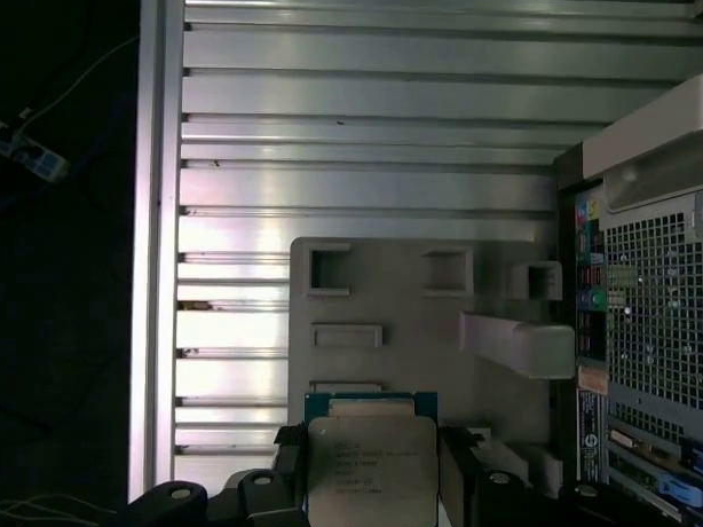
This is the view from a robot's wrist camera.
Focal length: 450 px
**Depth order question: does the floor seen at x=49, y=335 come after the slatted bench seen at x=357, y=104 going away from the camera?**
Yes

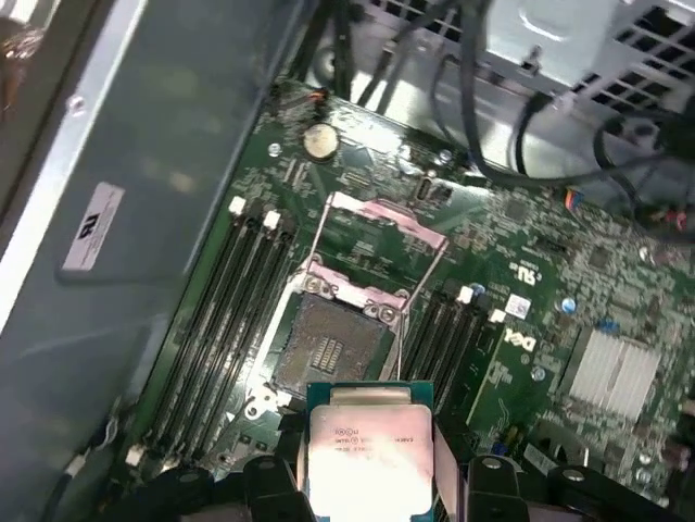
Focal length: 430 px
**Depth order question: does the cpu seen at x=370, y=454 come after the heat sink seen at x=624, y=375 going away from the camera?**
No

